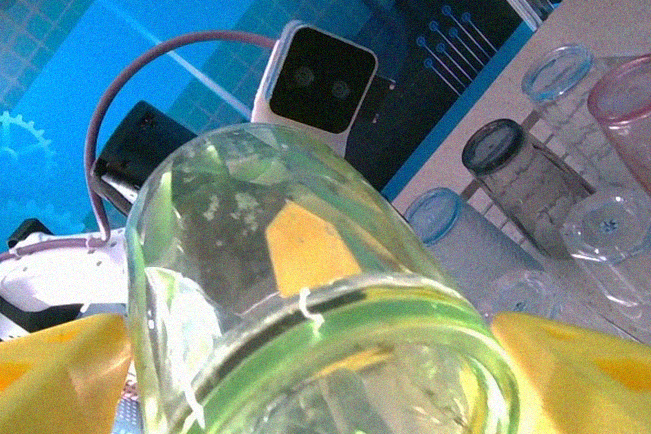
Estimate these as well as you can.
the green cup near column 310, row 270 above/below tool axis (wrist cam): 3cm up
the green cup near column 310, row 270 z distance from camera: 7cm
